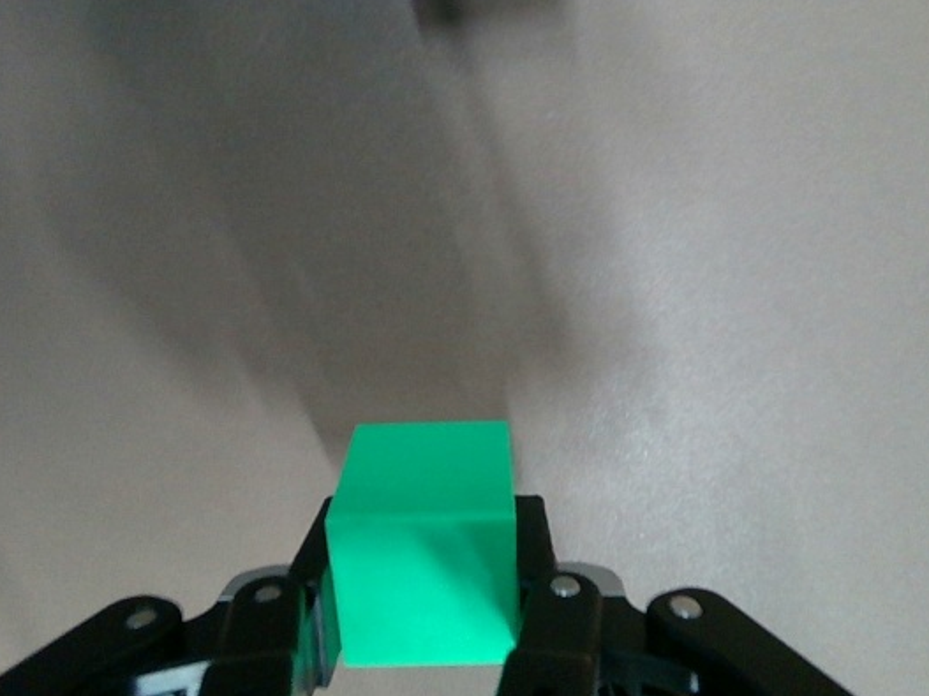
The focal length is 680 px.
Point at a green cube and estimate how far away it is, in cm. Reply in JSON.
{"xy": [422, 522], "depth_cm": 12.4}
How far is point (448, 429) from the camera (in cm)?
15.9
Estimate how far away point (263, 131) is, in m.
0.172
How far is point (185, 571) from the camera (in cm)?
19.4
